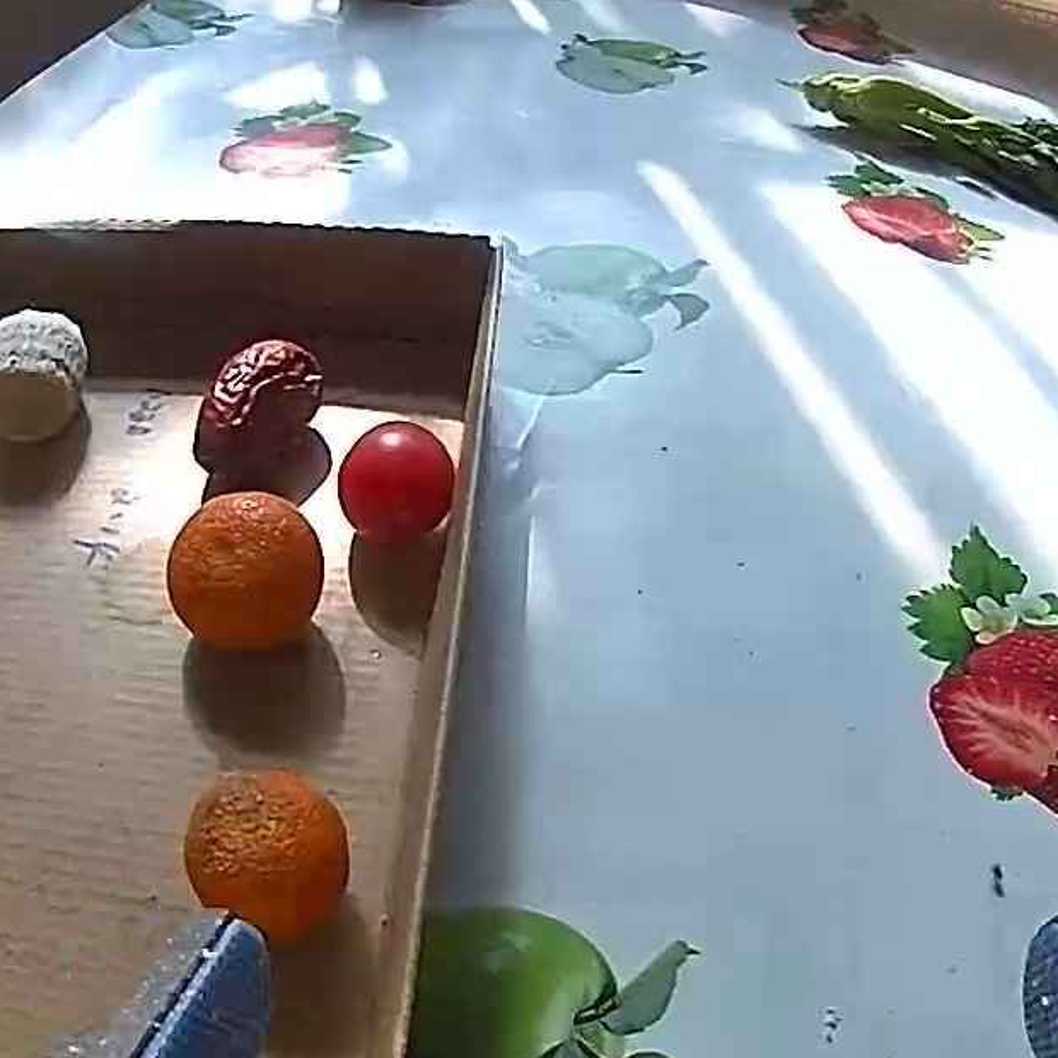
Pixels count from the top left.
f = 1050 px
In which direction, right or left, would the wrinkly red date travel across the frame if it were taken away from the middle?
left
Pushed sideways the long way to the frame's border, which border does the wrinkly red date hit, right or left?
right
